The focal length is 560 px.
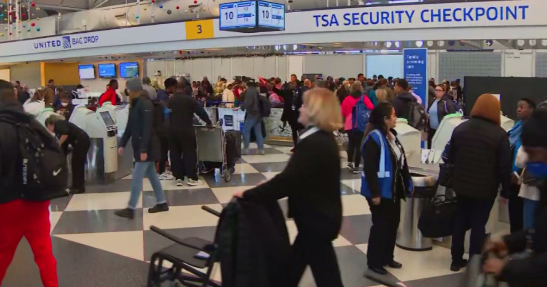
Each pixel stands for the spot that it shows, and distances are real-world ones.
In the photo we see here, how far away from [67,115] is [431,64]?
13337 mm

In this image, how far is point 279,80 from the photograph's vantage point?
14555 millimetres

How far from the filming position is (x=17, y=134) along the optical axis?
134 inches

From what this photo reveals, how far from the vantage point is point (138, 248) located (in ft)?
16.9

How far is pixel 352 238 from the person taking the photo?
18.0 ft

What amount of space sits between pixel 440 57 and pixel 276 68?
555 centimetres

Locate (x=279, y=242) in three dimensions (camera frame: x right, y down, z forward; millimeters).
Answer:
(32, 518, 2965)

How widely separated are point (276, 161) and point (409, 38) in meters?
3.55

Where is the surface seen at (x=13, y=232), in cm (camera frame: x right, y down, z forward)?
(-159, 54, 345)

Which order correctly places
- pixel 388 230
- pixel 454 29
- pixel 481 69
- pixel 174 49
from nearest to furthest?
pixel 388 230 → pixel 454 29 → pixel 174 49 → pixel 481 69

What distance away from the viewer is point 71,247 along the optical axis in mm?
5207

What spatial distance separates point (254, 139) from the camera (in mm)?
11438

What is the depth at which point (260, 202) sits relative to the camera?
2.98 meters

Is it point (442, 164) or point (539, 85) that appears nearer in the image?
point (442, 164)

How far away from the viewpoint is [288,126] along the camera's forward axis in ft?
39.9

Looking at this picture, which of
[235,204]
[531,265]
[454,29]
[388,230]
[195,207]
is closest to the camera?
[531,265]

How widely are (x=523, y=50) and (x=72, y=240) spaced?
1475 cm

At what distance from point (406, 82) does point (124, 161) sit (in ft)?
14.9

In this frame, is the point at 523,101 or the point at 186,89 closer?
the point at 523,101

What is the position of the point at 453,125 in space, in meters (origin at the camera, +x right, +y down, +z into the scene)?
(1.87, -0.18, 5.88)

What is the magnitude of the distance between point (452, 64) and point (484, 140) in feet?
49.5

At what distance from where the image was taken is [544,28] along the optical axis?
970 cm

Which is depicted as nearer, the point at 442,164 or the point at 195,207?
the point at 442,164
